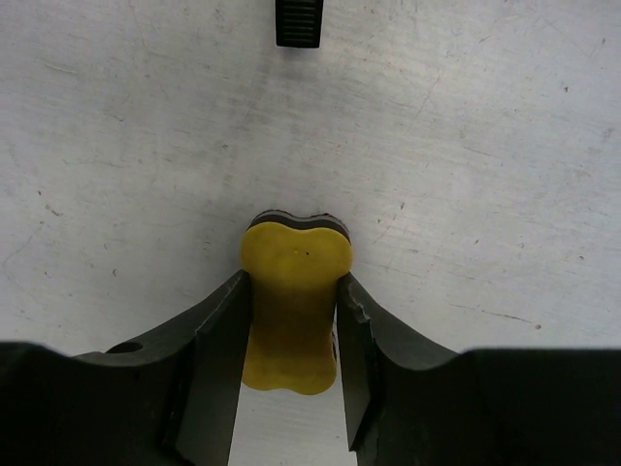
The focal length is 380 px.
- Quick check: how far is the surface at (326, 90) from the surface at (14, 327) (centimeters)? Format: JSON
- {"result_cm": 16.9}
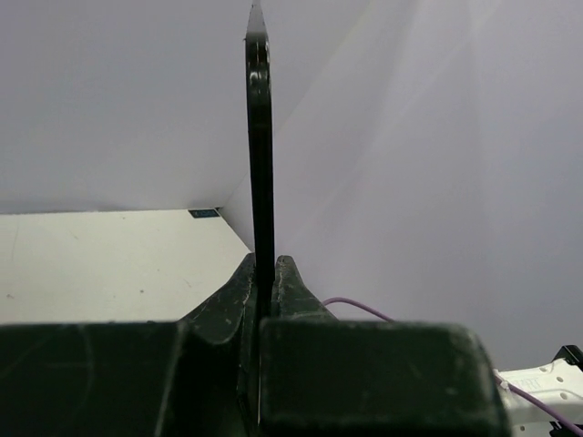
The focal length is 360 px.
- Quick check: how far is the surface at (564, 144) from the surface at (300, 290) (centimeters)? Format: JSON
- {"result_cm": 81.8}
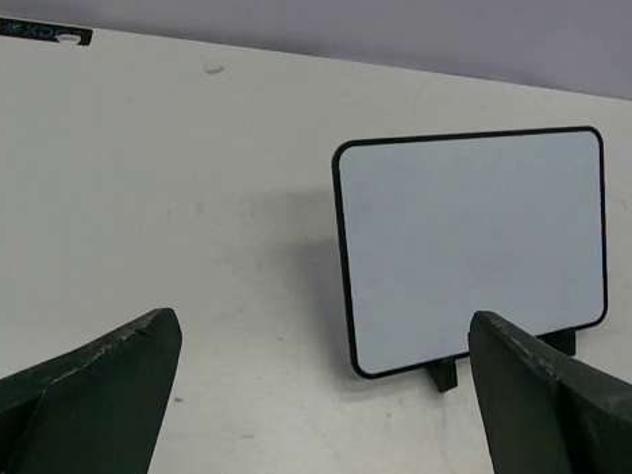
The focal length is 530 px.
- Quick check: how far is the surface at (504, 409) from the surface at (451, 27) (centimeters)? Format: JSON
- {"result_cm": 72.5}
